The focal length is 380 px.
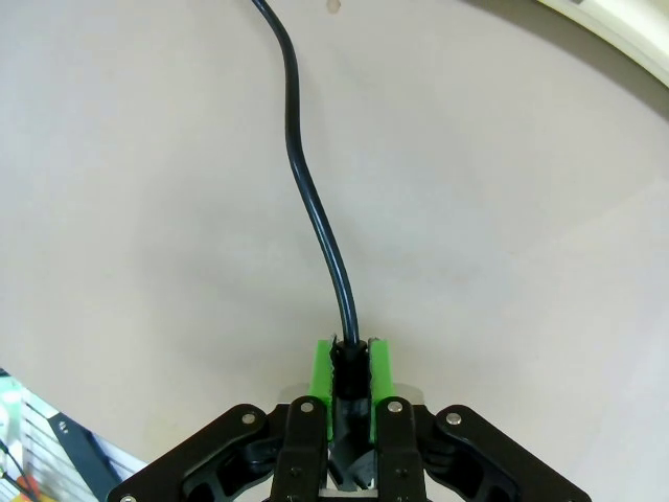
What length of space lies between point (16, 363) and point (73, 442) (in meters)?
0.212

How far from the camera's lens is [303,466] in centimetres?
7.8

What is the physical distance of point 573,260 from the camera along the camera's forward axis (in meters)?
0.223

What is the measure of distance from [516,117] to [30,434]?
0.686 m

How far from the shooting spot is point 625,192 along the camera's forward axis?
0.722ft

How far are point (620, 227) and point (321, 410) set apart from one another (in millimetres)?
252

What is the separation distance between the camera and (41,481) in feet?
1.276

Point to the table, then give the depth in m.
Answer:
(502, 209), 0.223 m

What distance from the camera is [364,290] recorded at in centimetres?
22.6

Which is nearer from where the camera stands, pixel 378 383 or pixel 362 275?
pixel 378 383

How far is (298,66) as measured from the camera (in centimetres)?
20.2

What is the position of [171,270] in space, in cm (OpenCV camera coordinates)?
(-10.5, 0.6, 22.8)

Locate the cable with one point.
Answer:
(315, 209)

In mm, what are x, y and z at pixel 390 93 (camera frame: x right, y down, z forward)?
(35, -105, 222)

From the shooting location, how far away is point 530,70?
0.219 metres

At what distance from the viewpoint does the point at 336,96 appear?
223mm

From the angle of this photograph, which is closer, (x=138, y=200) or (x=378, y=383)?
(x=378, y=383)

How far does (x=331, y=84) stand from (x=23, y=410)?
57.1 cm
